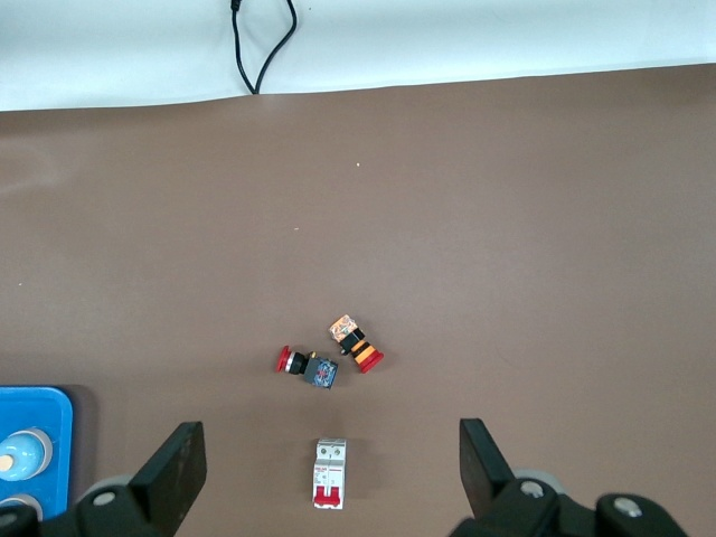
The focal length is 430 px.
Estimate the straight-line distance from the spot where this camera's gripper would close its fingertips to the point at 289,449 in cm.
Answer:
46.8

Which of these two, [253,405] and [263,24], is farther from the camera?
[263,24]

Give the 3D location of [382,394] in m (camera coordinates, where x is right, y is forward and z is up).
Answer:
(0.030, 0.591, -0.170)

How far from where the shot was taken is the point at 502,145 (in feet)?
2.042

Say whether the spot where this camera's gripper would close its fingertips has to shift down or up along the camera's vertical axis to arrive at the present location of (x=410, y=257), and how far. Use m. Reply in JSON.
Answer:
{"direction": "up", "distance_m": 0.077}

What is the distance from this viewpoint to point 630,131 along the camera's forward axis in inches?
24.41

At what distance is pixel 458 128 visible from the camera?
0.627 m

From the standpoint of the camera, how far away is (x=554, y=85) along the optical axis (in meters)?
0.630

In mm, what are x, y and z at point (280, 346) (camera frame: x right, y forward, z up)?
(-111, 600, -105)

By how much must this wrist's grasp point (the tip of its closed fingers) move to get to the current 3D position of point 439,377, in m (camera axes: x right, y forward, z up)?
(0.118, 0.428, -0.087)

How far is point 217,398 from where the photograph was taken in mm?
594

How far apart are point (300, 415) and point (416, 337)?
7.54 inches

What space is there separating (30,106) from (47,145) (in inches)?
2.71

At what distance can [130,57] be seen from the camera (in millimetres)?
650

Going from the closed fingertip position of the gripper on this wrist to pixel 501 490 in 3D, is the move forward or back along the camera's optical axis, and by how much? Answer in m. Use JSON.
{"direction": "back", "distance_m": 0.054}

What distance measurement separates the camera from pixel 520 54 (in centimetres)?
63.5

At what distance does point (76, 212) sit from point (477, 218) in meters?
0.579

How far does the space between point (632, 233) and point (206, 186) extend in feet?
2.005

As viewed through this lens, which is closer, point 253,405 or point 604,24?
point 253,405

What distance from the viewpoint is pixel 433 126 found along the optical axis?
628 millimetres

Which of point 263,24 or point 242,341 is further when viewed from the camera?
point 263,24

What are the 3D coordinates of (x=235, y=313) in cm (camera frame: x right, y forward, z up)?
(-17.5, 60.6, -6.1)

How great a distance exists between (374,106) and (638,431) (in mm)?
581

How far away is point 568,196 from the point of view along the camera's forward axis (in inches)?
24.13

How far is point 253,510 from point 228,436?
103 millimetres
